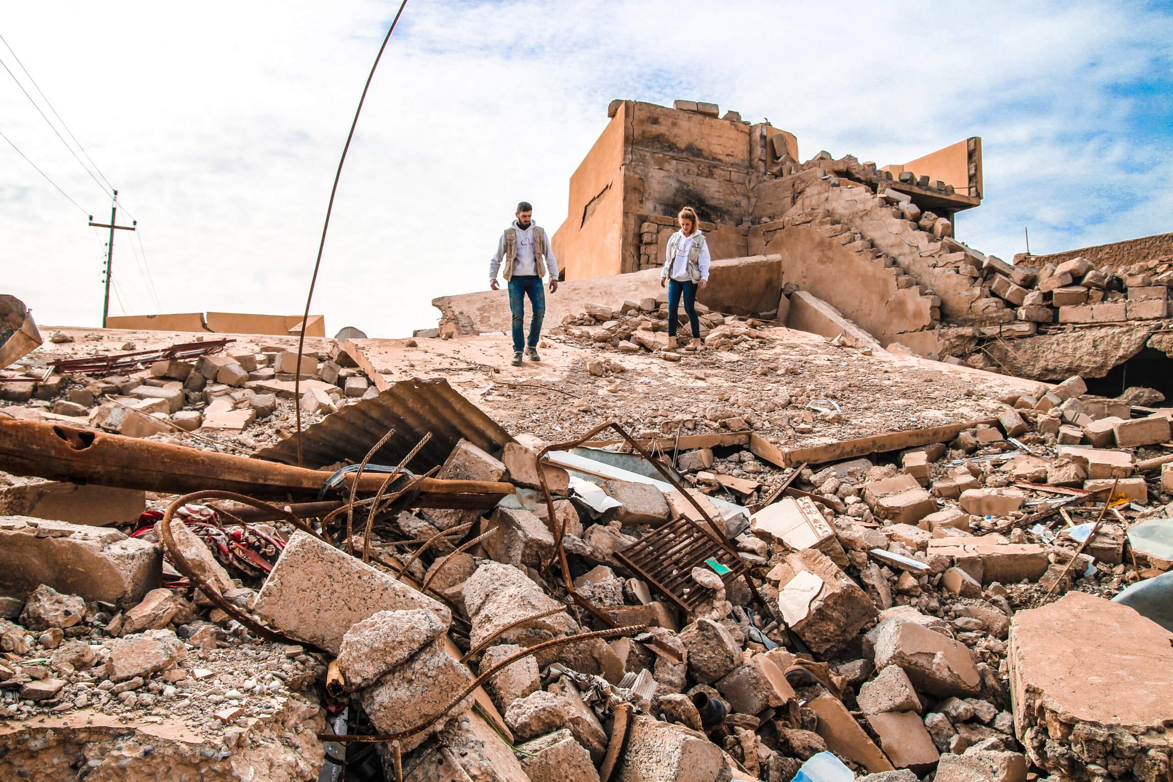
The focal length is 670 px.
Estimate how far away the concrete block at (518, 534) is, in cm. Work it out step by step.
Opposite edges: (482, 542), (553, 542)
True size ≈ 29.2 cm
Apparent size = 553 - 482 = 71 px
Depth = focal length · true size / apparent size = 670 · 29.2 / 71 = 275.5 cm
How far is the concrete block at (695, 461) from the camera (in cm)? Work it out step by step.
Opposite edges: (678, 463), (713, 457)
True size ≈ 27.4 cm
Apparent size = √((713 - 678)² + (463 - 457)²) = 36 px
Depth = focal length · true size / apparent size = 670 · 27.4 / 36 = 509.9 cm
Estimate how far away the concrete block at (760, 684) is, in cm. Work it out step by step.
Opposite edges: (731, 708), (783, 673)
True size ≈ 23.6 cm
Apparent size = √((783 - 731)² + (708 - 673)²) = 63 px
Depth = focal length · true size / apparent size = 670 · 23.6 / 63 = 251.0 cm
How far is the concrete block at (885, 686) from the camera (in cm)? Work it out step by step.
Opposite edges: (857, 699), (919, 699)
True size ≈ 26.0 cm
Apparent size = 919 - 857 = 62 px
Depth = focal length · true size / apparent size = 670 · 26.0 / 62 = 281.0 cm
